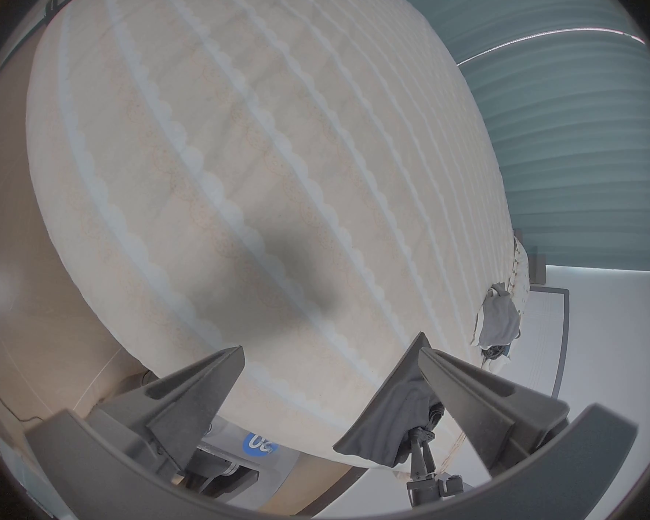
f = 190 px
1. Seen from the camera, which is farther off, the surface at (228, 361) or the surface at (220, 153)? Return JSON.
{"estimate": "surface at (220, 153)"}
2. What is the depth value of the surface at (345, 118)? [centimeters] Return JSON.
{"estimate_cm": 19.7}
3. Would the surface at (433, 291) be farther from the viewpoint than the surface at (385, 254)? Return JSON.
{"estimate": true}
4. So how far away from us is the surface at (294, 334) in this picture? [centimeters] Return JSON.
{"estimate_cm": 17.3}
